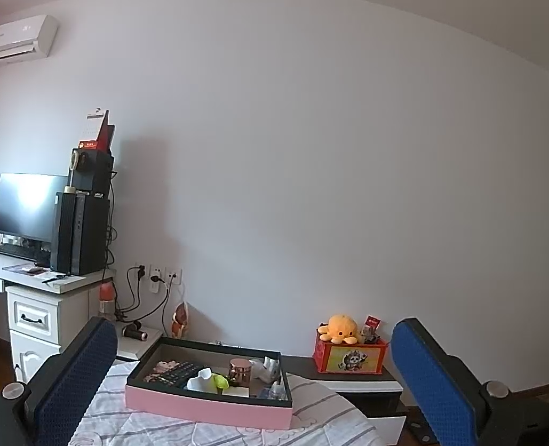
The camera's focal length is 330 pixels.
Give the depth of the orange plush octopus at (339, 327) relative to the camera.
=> about 145 centimeters
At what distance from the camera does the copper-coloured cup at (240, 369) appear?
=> about 60 centimeters
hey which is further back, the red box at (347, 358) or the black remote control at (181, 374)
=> the red box
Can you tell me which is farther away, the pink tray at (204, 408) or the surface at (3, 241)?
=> the surface at (3, 241)
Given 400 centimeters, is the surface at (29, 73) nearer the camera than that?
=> yes
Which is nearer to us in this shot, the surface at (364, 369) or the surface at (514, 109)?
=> the surface at (364, 369)
